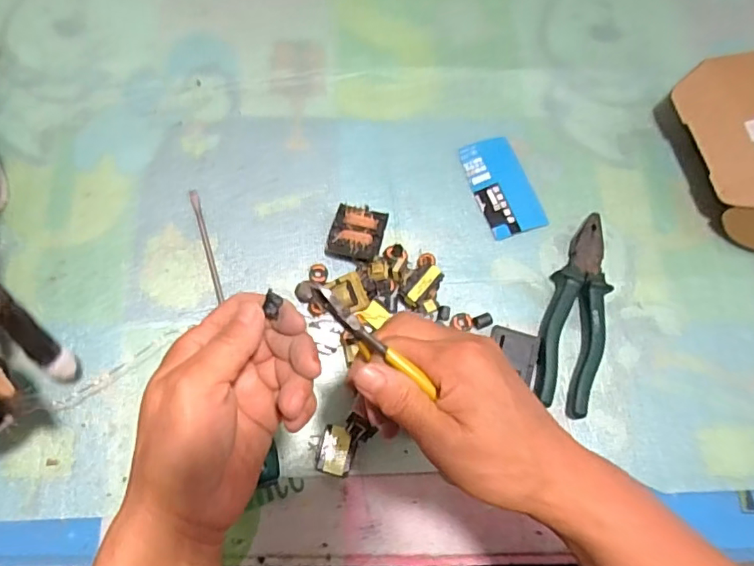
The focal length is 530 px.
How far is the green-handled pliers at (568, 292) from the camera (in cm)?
49.6
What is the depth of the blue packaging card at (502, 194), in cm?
54.3
